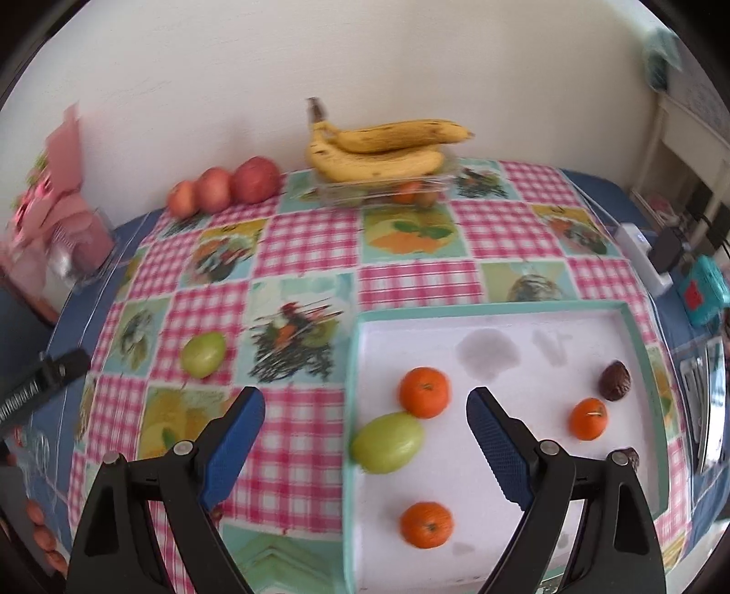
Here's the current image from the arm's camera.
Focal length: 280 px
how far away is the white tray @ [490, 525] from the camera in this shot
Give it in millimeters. Close to 149 millimeters.
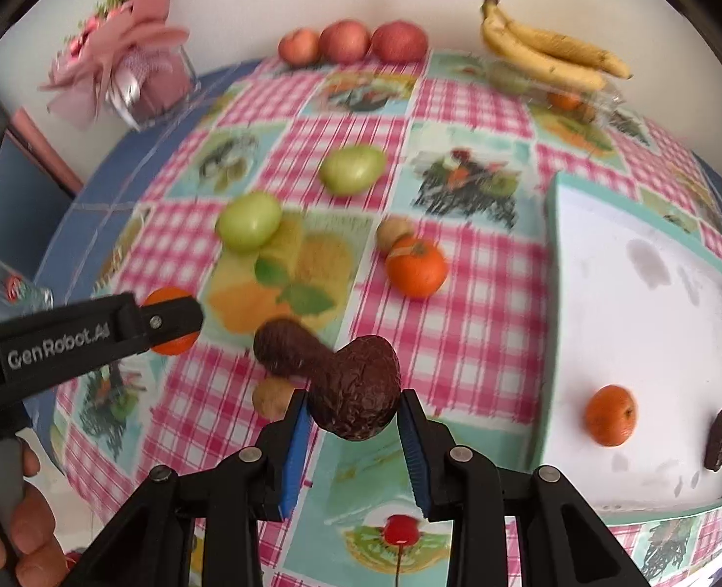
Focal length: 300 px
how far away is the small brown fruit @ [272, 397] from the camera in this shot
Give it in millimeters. Close to 145 millimeters.
